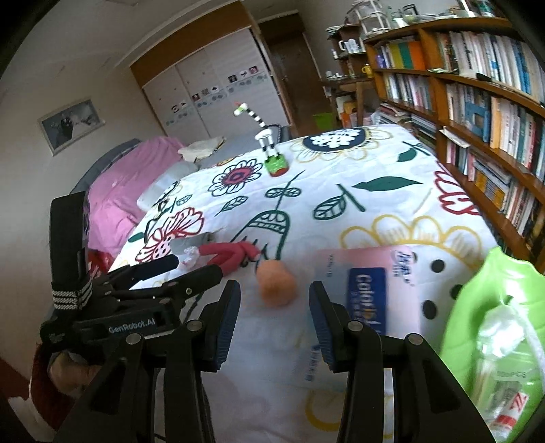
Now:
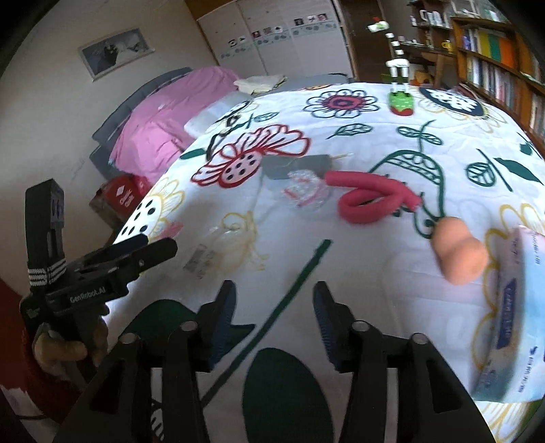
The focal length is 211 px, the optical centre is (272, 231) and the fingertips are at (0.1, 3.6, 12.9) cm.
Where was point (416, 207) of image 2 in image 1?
[258, 257]
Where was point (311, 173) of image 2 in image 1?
[195, 248]
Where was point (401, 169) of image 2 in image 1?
[256, 229]
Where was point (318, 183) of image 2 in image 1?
[199, 254]
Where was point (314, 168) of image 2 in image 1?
[197, 244]
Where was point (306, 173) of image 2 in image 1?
[193, 249]
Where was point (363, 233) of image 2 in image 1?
[221, 283]
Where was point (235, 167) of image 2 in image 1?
[160, 248]
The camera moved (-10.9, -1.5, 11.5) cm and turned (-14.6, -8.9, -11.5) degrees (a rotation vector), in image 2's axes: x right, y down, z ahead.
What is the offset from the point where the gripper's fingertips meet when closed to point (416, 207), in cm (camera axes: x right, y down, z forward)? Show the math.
Same point in image 1: (258, 257)
Lens distortion: too large to triangulate
Depth by eye ≈ 15.6 cm
Right of the camera ≈ 12.8 cm
Down from the camera ≈ -2.2 cm
Offset = (right, down, depth) - fingertips = (12.8, -2.2, 15.6) - (0.1, 3.6, 12.9) = (12.7, -5.8, 2.7) cm
Between the fingers? no
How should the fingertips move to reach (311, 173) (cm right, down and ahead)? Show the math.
Same point in image 1: (195, 248)
Lens distortion: too large to triangulate
Depth by eye ≈ 21.4 cm
Right of the camera ≈ 4.0 cm
Down from the camera ≈ -6.1 cm
Offset = (right, down, depth) - fingertips = (4.0, -6.1, 21.4) - (0.1, 3.6, 12.9) = (3.9, -9.7, 8.5) cm
Between the fingers? no
